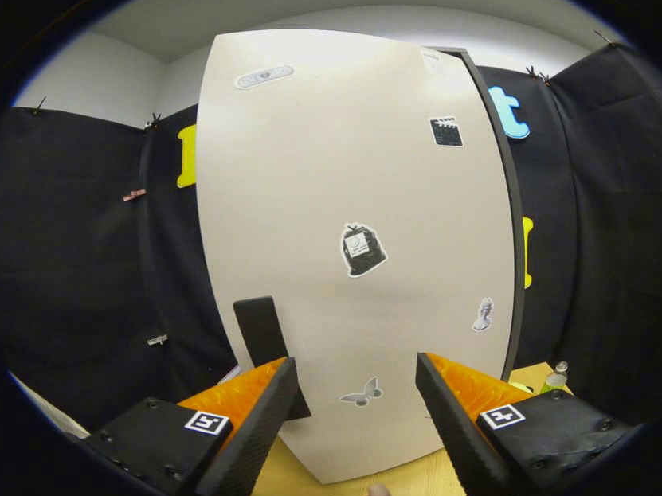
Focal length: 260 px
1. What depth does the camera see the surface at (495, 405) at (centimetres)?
approx. 7.1 centimetres
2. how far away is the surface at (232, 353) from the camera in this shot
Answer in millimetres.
approx. 864 millimetres
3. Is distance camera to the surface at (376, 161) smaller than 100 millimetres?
no
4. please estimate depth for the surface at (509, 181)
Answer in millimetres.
approx. 261 millimetres
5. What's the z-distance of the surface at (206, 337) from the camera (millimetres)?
approx. 870 millimetres
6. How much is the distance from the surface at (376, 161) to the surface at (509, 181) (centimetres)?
approx. 17.4 centimetres
